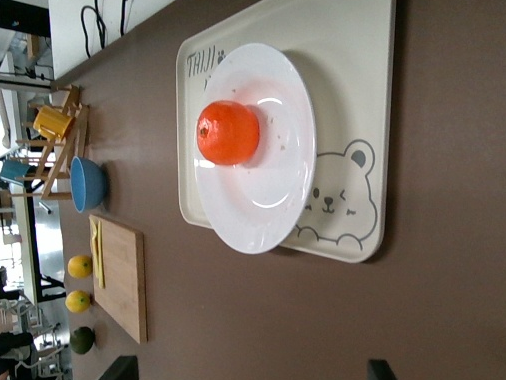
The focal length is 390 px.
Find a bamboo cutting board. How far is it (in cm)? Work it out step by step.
Position in the image: (120, 297)
Opposite edges: (116, 223), (121, 326)
Apparent size = √((121 - 116)² + (326 - 223)²) = 103 px
Real size ≈ 24.0 cm
Depth = focal length · real size / apparent size = 390 · 24.0 / 103 = 90.9 cm
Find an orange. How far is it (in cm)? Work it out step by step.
Position in the image: (226, 124)
Opposite edges: (227, 101), (227, 164)
Apparent size = 164 - 101 = 63 px
Real size ≈ 6.9 cm
Depth = focal length · real size / apparent size = 390 · 6.9 / 63 = 42.7 cm
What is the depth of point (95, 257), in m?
0.978
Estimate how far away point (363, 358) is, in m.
0.370
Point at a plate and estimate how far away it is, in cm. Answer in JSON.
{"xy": [253, 200], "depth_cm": 47.9}
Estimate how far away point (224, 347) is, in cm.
56.8
